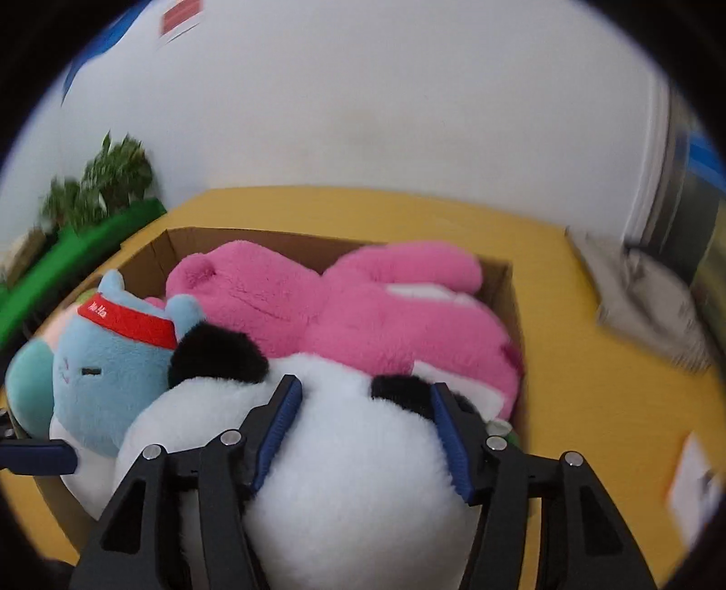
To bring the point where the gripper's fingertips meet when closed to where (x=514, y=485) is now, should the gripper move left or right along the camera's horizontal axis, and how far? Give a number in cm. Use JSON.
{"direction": "right", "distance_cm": 3.7}

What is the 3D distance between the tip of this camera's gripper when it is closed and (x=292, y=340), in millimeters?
53

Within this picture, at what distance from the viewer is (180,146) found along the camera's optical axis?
2.223 ft

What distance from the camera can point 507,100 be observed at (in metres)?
0.423

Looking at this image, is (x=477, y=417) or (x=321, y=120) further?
(x=321, y=120)

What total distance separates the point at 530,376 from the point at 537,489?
216 mm

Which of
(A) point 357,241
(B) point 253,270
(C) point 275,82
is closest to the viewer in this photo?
(B) point 253,270

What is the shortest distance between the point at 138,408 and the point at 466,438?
137 millimetres

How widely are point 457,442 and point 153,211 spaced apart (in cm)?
128.8

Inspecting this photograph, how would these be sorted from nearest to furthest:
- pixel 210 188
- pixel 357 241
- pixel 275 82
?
pixel 357 241
pixel 275 82
pixel 210 188

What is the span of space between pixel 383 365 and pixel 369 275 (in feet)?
0.294

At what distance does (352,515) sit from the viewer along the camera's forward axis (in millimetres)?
64

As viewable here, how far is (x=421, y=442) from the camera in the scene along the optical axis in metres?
0.088

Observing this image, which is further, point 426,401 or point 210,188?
point 210,188

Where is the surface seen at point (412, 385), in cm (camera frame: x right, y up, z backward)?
(2.0, -3.0, -11.2)

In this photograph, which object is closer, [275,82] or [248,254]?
[248,254]

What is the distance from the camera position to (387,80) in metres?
0.468

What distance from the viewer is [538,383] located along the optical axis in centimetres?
23.4

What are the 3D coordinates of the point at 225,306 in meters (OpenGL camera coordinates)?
(-0.082, 0.004, -0.150)

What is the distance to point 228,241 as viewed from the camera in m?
0.303

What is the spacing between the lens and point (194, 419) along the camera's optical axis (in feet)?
0.282

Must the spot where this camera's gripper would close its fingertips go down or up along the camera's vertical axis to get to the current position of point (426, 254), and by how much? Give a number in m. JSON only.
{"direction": "up", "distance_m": 0.082}

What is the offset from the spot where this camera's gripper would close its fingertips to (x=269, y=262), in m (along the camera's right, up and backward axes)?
(-0.066, 0.072, -0.052)

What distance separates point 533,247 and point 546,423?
0.375 metres

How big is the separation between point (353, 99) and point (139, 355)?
0.679m

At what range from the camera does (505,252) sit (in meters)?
0.433

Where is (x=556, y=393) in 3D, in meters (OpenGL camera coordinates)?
(0.191, -0.080, -0.222)
